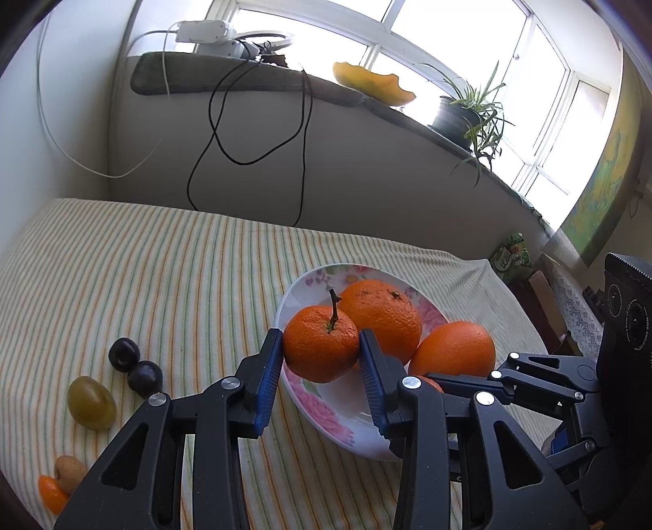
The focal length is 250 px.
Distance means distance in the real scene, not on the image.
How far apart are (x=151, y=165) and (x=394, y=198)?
0.513 m

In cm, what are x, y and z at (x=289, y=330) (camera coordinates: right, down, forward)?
(-1.4, 2.7, 10.8)

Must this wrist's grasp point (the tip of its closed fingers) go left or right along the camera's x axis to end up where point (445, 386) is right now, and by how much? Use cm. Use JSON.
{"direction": "right", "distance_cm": 6.8}

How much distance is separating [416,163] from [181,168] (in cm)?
47.3

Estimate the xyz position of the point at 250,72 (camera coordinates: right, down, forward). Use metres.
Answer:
(-0.114, -0.317, 0.296)

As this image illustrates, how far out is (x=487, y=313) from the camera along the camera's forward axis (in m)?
0.332

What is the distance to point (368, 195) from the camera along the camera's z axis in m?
0.516

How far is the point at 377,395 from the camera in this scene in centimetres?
7.7

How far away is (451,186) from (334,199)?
0.986ft

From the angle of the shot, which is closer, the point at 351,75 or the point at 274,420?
the point at 274,420

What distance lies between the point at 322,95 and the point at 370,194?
0.777 ft

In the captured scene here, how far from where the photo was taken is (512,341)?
0.297m

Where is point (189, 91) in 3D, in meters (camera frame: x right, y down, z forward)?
(-0.215, -0.291, 0.286)

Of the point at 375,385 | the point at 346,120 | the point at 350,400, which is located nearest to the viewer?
the point at 375,385

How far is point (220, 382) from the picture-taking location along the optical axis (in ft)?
0.253

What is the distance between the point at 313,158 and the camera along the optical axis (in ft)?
1.427

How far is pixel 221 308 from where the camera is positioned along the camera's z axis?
0.187 m

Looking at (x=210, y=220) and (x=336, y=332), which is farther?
(x=210, y=220)

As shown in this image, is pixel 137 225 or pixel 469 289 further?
pixel 469 289

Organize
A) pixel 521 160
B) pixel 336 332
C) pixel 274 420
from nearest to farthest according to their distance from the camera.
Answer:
1. pixel 336 332
2. pixel 274 420
3. pixel 521 160

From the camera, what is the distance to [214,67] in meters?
0.274

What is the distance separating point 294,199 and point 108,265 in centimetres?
37.8

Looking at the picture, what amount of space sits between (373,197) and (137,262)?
1.529ft

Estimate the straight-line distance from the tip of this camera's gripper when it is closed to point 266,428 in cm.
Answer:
7.4

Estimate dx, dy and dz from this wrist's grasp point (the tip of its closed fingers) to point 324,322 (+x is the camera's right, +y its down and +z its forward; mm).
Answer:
(2, -12, -23)

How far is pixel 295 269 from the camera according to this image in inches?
9.91

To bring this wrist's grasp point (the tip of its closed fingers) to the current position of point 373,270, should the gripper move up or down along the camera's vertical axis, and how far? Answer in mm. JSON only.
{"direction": "up", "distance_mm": 34}
